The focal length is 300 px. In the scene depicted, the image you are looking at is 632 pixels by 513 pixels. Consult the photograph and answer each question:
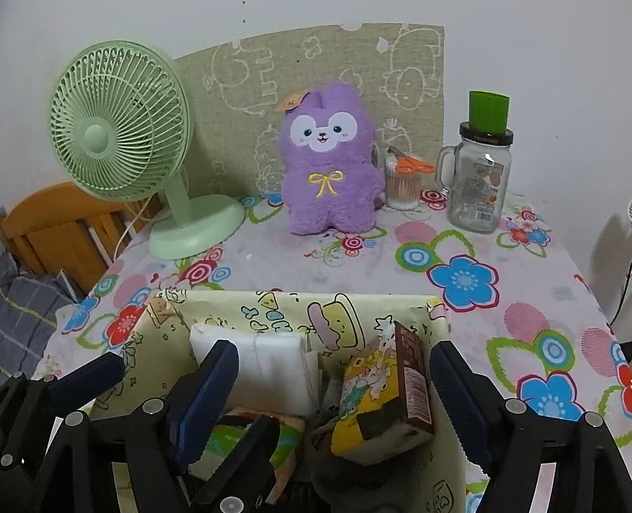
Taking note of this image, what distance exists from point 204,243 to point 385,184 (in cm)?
27.4

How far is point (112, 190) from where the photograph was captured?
0.316m

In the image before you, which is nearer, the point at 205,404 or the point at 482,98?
the point at 205,404

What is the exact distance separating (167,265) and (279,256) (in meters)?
0.175

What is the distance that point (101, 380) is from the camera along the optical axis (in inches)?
4.88

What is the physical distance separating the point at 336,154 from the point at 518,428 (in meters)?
0.362

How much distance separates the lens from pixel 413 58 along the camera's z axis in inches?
14.44

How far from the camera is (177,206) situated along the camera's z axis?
0.435 metres

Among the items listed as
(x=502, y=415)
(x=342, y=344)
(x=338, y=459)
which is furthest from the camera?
(x=342, y=344)

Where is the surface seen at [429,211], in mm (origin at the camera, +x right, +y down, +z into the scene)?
(171, -69, 427)

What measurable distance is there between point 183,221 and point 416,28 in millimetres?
471

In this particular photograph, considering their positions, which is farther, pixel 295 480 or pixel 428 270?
pixel 428 270

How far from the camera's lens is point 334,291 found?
32.3 cm

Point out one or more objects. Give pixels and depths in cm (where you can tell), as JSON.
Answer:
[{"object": "purple plush toy", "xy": [331, 167], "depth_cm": 37.2}, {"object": "yellow cartoon-print fabric box", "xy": [287, 310], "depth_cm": 18.5}, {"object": "yellow-brown pack", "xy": [385, 410], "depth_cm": 12.4}, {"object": "green tissue pack", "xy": [228, 440]}, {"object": "green desk fan", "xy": [122, 137], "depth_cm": 26.4}, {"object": "green lid", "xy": [489, 112], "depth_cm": 28.2}]

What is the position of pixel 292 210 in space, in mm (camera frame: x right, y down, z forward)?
(-32, -63, 404)

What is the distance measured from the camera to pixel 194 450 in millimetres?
67

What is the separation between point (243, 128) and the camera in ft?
1.560

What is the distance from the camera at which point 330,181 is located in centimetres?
37.4
